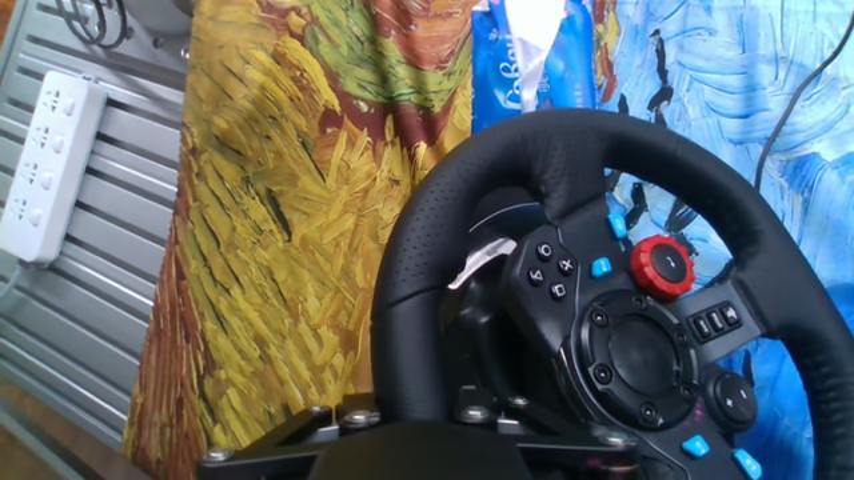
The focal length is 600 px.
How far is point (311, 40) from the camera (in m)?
0.552
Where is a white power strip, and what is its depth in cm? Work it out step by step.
Location: (72, 99)
Endpoints: (22, 258), (79, 78)
Apparent size = √((79 − 22)² + (258 − 78)²) = 189 px
Real size ≈ 19.7 cm
Distance from the camera = focal length × real size ÷ apparent size = 600 × 19.7 ÷ 189 = 62.5 cm
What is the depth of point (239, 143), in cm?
57.1
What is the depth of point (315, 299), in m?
0.525
